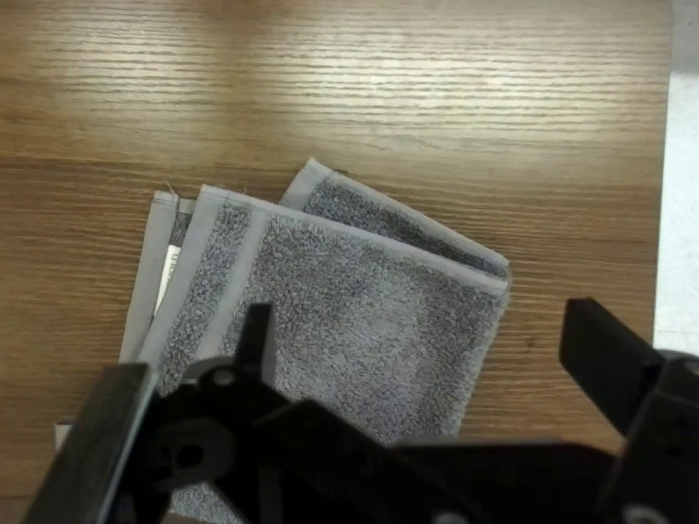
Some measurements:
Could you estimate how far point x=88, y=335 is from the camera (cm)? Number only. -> 29.5
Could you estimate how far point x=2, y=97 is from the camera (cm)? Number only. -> 28.5
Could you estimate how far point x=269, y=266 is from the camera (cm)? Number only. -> 28.7
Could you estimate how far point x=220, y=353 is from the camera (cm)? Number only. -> 29.2
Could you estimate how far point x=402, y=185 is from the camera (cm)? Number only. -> 29.7
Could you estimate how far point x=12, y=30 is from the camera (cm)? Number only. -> 28.3
